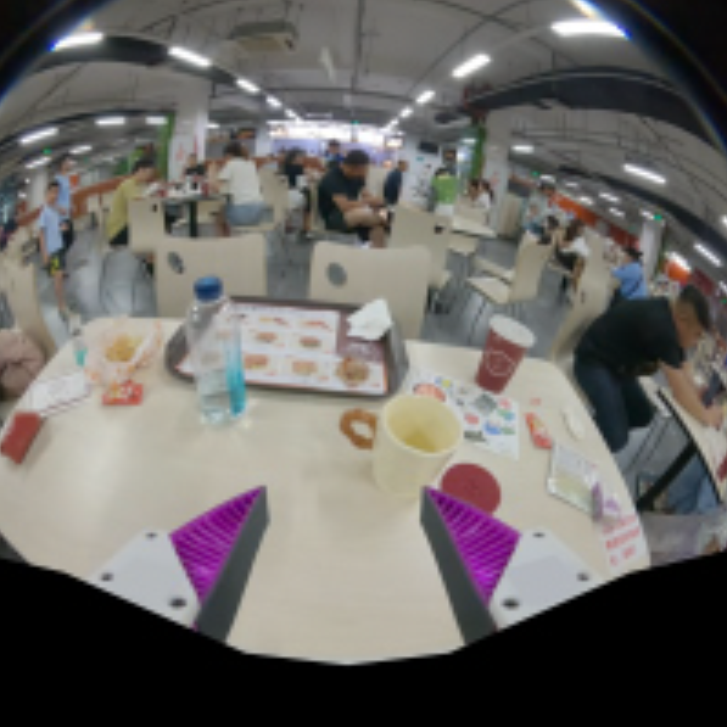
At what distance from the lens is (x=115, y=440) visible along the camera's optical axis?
344mm

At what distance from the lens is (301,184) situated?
3.31 meters

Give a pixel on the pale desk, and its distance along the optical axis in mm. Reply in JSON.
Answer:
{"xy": [158, 480], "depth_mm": 318}

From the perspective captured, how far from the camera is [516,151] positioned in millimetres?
5425

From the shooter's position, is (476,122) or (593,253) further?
(476,122)

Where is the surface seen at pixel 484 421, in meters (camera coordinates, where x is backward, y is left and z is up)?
(-0.494, -0.199, -0.095)

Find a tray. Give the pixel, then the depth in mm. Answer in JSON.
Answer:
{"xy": [283, 348], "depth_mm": 570}

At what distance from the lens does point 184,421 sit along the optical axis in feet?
1.32

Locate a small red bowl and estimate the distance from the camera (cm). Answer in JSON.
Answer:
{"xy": [473, 491], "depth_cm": 37.7}

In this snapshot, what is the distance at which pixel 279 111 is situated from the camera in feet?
16.80

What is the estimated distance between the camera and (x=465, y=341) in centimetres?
227.2

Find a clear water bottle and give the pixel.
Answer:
[213,345]

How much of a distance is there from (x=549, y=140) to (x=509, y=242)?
2.91 meters

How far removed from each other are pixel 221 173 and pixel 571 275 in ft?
13.31

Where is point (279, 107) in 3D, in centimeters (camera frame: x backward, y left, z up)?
(-506.3, 174.3, 564.8)

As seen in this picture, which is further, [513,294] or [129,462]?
[513,294]

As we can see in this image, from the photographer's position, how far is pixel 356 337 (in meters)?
0.63

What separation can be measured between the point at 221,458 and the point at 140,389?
207 mm

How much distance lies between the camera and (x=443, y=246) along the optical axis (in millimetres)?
1682

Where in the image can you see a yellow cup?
[410,440]

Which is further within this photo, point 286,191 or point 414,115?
point 414,115

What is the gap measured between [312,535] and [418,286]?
730 millimetres
